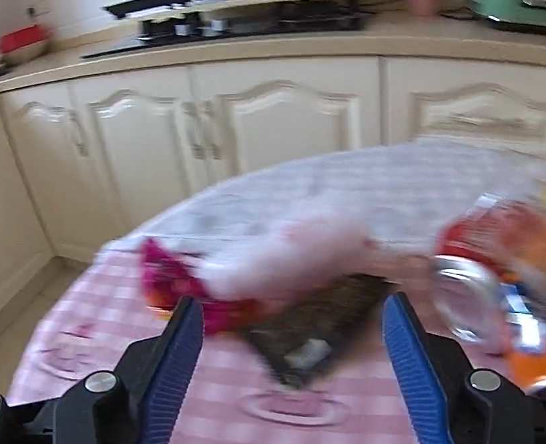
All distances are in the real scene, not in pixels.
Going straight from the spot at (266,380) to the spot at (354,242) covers 102 millimeters.
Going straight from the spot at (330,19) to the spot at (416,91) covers 351 millimeters.
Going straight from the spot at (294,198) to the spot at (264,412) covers 221 millimeters.
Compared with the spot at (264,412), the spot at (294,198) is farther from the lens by 180 millimeters.
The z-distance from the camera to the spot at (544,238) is 168 millimeters.
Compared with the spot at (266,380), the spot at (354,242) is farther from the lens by 36 millimeters.
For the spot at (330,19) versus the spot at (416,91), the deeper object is the spot at (330,19).
